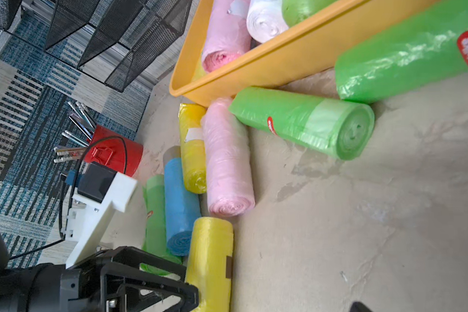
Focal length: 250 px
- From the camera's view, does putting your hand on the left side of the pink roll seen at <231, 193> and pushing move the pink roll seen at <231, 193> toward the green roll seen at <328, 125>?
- yes
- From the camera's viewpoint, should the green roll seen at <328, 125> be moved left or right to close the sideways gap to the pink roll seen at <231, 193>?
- left
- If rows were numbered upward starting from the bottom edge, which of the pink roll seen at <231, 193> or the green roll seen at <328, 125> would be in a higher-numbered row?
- the green roll
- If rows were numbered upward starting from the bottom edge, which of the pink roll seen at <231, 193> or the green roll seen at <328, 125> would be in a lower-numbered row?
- the pink roll
